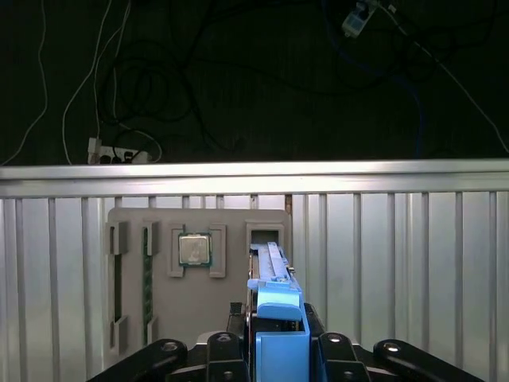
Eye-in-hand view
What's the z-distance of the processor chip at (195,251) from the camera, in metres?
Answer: It's about 0.348 metres away.
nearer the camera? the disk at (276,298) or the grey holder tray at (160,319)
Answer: I'd say the disk.
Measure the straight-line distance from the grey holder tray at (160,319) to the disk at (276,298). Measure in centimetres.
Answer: Looks like 27.6 centimetres.
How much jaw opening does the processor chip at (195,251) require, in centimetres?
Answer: Somewhere near 3.5 centimetres.
